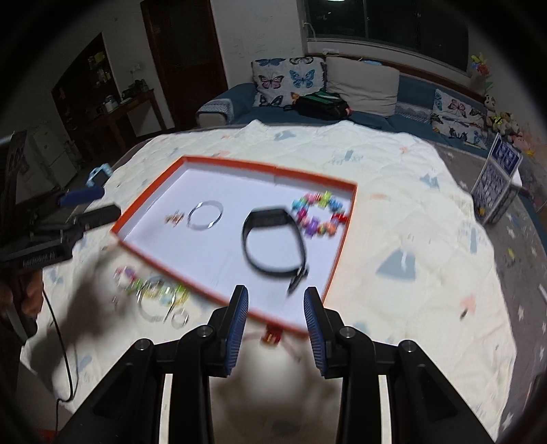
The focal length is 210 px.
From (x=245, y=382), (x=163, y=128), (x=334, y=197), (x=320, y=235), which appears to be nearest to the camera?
(x=245, y=382)

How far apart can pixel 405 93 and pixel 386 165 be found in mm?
1716

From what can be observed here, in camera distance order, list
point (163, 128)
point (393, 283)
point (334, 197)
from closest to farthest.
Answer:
point (393, 283)
point (334, 197)
point (163, 128)

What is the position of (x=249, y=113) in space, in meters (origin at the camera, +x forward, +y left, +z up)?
(1.441, 0.194, 0.960)

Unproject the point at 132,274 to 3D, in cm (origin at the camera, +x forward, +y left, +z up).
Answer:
(22.5, 18.4, -5.0)

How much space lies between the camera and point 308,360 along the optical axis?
153 mm

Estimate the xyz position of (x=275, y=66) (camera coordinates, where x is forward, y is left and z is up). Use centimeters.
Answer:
(131.1, -0.7, 139.2)

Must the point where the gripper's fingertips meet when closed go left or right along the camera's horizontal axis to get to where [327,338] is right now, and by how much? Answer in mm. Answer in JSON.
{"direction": "right", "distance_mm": 20}

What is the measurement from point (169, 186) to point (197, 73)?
224.5cm

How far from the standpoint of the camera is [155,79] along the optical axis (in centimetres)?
168.2

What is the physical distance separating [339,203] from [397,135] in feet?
0.97

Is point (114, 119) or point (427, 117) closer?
point (427, 117)

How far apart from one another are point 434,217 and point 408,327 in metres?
0.16

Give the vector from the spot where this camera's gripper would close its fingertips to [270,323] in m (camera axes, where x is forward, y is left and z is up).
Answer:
(0.044, 0.005, -0.040)

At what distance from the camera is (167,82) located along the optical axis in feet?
5.71

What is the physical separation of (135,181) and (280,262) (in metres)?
0.39

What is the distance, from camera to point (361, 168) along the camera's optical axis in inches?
11.96

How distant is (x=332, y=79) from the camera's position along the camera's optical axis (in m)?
1.32

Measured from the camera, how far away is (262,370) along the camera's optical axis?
0.15m

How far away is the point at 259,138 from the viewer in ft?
1.32

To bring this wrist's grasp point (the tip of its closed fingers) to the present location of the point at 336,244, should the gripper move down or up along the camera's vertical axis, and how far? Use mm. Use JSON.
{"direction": "up", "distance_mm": 28}

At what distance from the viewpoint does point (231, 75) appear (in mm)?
1640

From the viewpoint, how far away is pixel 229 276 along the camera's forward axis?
21.5cm

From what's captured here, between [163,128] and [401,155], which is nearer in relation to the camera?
[401,155]

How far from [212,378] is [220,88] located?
241.3cm

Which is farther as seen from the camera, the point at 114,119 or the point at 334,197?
the point at 114,119

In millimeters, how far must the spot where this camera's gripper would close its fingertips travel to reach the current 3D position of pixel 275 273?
76
